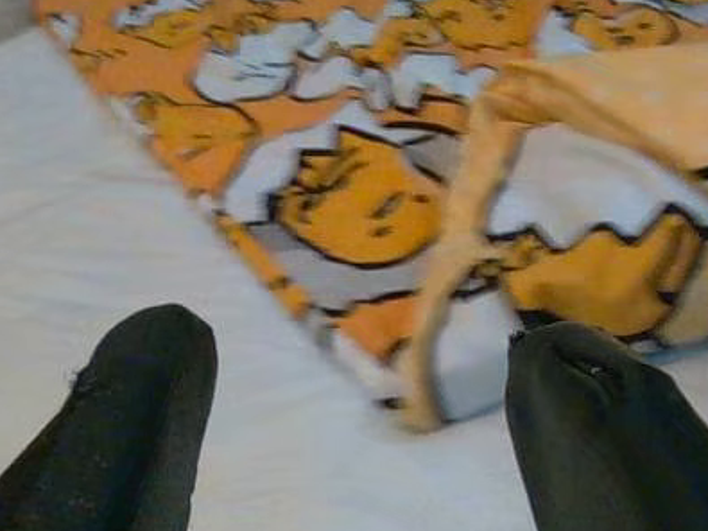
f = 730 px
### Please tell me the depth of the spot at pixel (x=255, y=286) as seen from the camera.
458 millimeters

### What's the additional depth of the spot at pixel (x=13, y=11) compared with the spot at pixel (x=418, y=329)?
651 millimeters

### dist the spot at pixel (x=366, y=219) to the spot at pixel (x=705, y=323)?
208 millimeters

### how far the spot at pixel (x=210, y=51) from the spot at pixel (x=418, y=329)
532 millimeters

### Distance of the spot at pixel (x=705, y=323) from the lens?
346 millimeters

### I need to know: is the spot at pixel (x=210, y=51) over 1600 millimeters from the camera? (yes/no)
no

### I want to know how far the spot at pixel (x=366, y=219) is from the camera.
476 millimeters

